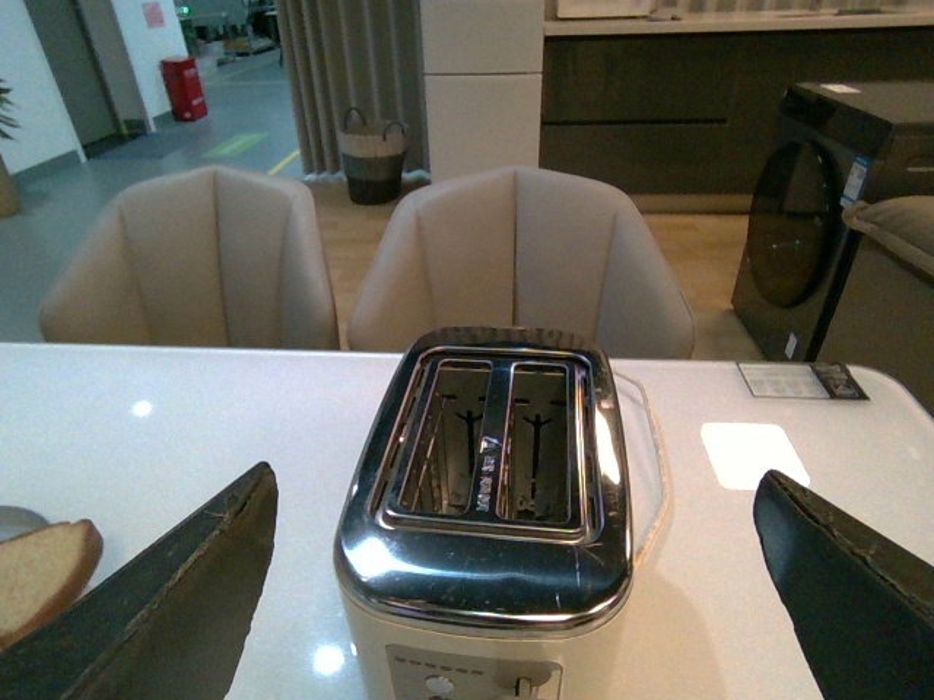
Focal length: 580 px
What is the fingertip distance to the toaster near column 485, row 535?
20 cm from the fingertips.
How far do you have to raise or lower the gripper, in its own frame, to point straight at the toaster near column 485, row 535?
You'd move 15 cm down.
